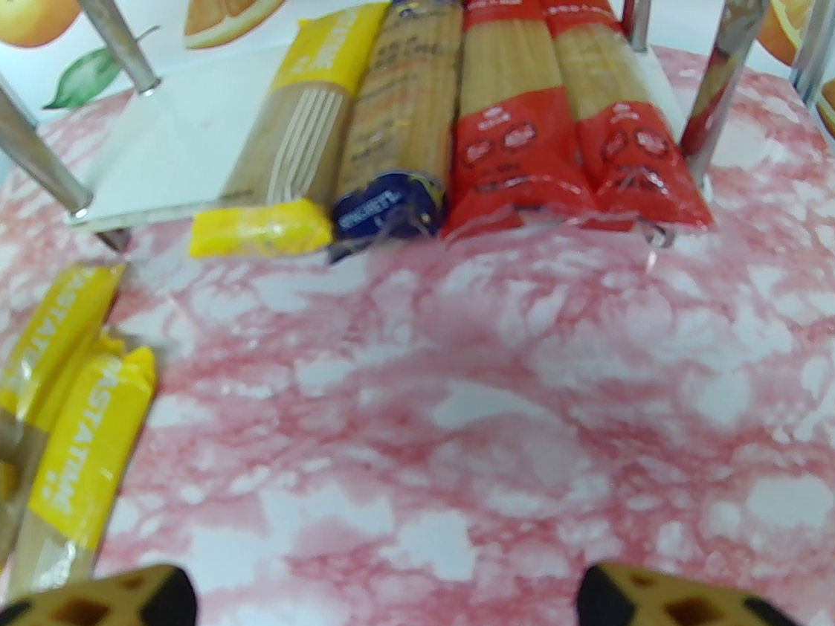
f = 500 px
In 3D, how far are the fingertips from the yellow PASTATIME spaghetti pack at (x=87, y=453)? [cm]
Approximately 30 cm.
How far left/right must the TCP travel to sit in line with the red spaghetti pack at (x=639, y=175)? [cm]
Right: 12 cm.
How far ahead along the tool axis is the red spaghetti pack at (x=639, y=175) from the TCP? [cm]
Approximately 17 cm.
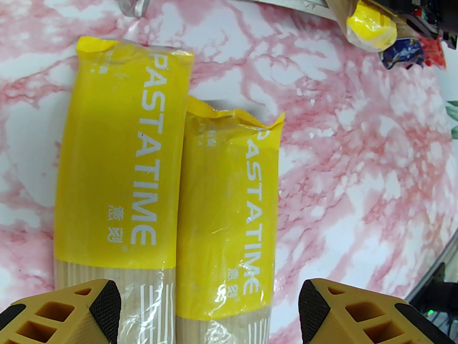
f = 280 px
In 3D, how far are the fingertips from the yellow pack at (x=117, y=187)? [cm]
Approximately 9 cm.
